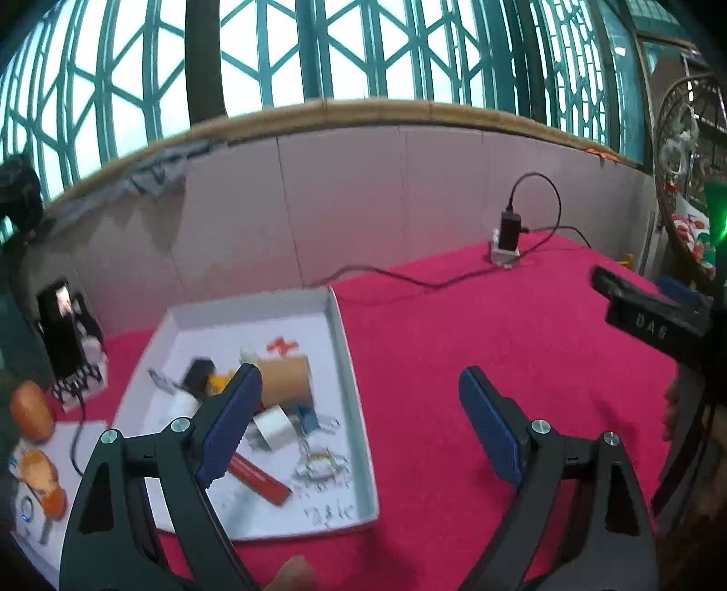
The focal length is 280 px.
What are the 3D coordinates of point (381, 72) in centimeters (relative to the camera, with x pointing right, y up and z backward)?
(5.4, 55.4, -52.3)

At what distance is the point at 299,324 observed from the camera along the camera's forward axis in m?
0.38

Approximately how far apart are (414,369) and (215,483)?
0.23 m

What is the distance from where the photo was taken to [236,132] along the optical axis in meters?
0.34

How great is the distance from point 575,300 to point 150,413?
2.045 ft

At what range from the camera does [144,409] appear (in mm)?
233

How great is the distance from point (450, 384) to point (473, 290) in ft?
0.65

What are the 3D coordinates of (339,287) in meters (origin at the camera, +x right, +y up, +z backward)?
(-0.033, 0.017, -0.458)

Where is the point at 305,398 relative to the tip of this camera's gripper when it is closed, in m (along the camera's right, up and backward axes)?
(-0.049, -0.055, -0.107)

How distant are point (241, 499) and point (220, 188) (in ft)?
1.24

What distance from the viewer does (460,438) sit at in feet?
0.71

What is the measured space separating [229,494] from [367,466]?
12.3 centimetres

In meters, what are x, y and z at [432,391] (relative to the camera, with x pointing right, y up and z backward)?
(0.074, -0.095, -0.266)

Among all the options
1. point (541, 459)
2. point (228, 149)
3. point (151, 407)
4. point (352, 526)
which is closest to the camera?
point (541, 459)

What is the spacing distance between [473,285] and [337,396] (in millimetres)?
285

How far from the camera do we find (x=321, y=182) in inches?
15.60

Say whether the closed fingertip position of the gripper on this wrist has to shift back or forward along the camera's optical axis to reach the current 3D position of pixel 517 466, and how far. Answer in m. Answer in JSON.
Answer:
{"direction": "back", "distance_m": 0.071}

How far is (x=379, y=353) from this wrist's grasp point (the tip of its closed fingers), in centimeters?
19.5

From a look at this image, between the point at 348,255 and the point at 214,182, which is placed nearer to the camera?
the point at 214,182

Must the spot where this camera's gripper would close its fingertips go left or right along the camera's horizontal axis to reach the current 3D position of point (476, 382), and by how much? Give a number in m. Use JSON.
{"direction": "right", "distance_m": 0.045}

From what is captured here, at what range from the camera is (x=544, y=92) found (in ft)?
1.77

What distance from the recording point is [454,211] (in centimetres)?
50.6

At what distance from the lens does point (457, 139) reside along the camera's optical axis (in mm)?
440

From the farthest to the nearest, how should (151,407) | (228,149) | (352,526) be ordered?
1. (228,149)
2. (151,407)
3. (352,526)

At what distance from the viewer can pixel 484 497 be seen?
0.16 metres

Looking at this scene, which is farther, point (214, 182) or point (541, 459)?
point (214, 182)

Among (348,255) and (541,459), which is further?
(348,255)
